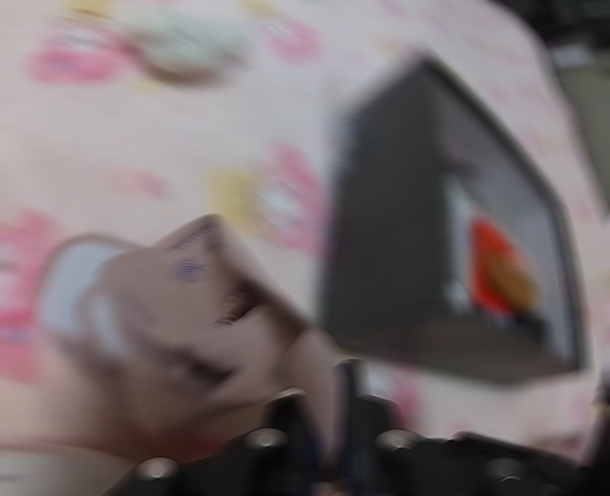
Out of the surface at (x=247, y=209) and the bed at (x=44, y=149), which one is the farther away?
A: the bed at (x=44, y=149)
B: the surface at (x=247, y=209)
B

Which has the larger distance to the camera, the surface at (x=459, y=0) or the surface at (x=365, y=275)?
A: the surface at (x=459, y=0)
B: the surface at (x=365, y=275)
A

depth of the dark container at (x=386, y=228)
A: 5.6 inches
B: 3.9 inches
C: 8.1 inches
C

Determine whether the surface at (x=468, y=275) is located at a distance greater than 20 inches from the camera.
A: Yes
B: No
B

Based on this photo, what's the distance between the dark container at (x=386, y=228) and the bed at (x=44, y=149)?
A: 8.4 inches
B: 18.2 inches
A

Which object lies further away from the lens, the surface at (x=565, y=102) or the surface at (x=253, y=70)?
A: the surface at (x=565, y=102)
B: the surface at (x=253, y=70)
A

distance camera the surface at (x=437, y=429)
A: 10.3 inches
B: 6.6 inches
A

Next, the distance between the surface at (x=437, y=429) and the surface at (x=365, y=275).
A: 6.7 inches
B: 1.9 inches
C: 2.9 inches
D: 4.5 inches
A

